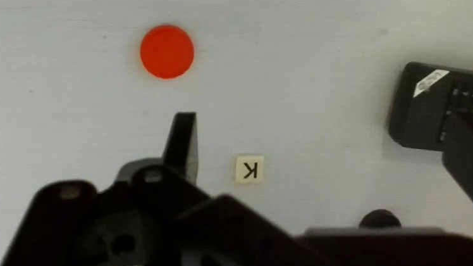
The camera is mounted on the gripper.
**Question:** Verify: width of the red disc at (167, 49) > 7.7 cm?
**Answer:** nope

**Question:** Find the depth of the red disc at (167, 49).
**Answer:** 28 cm

